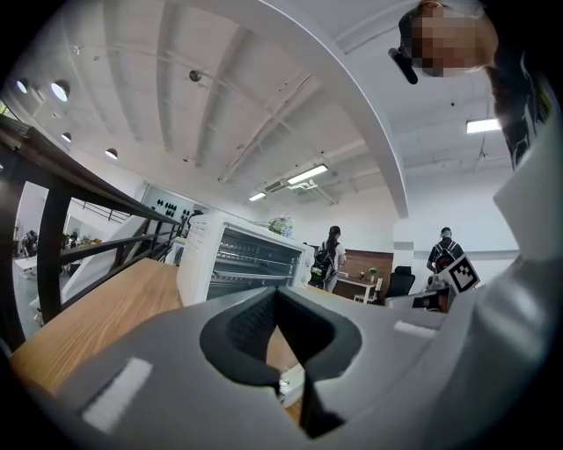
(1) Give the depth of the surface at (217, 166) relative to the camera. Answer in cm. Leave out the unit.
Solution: 492.6
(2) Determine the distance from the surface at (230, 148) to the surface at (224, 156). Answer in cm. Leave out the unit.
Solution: 61.3
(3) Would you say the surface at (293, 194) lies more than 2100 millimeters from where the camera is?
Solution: yep
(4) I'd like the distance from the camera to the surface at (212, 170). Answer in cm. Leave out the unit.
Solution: 539.3
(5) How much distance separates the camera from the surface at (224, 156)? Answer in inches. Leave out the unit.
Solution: 167.1
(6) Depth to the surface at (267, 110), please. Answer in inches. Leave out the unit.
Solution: 83.4
